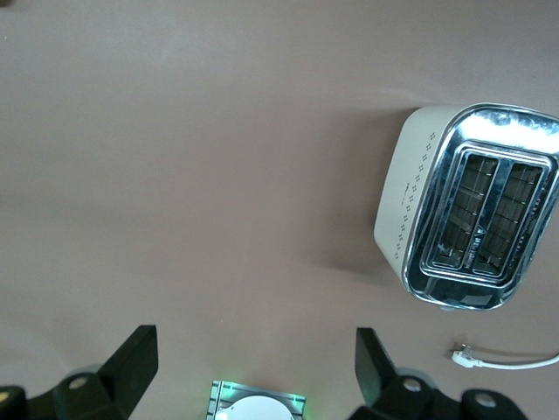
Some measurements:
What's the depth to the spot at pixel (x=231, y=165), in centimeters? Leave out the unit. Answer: 56.8
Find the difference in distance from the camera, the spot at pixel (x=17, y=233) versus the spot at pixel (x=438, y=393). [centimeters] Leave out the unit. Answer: 50.6
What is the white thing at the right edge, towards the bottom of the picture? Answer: A power plug and cord
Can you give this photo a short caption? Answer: Two-slot toaster on a plain surface
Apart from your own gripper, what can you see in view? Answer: A toaster, a white plug with its cord, and a white round thing on a greenish clear piece
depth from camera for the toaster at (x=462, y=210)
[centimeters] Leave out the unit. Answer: 42.9
